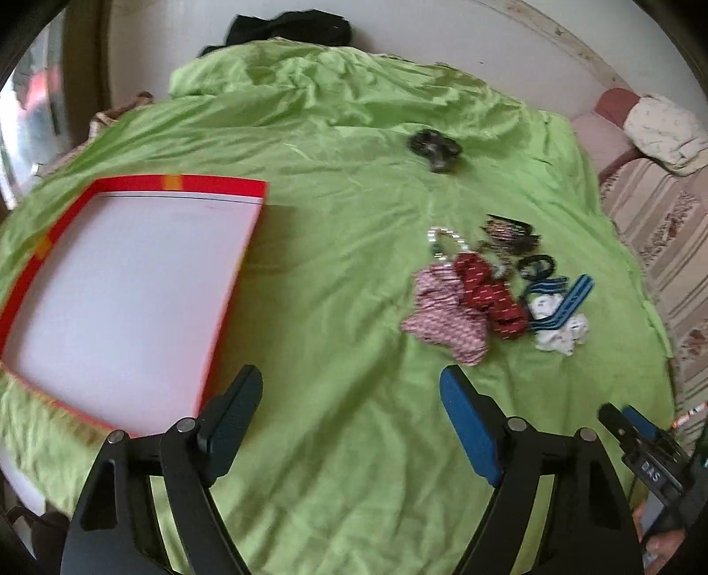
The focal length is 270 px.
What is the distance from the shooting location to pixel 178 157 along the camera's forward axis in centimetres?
31.8

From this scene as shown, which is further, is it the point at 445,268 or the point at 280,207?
the point at 280,207

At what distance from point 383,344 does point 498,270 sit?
0.184 m

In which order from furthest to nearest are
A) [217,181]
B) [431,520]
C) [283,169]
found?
[283,169] → [217,181] → [431,520]

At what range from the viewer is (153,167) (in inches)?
11.45

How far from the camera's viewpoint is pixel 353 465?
0.470ft

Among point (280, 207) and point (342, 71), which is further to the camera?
point (342, 71)

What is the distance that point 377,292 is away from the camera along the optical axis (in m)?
0.237

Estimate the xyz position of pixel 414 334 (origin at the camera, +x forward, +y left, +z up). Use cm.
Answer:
(21.7, -5.1, -3.2)

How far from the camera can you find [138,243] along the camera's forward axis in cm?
20.6

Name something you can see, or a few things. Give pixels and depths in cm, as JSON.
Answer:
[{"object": "tray", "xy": [177, 182], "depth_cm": 25.2}]

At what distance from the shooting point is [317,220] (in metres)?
0.281

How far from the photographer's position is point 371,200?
0.323m

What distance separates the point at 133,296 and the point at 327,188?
25.2 cm

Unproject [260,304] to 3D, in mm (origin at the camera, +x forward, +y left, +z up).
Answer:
(206, 72, -7)

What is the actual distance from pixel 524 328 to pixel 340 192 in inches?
10.13

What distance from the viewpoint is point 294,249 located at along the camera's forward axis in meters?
0.250

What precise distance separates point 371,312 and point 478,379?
0.347 feet
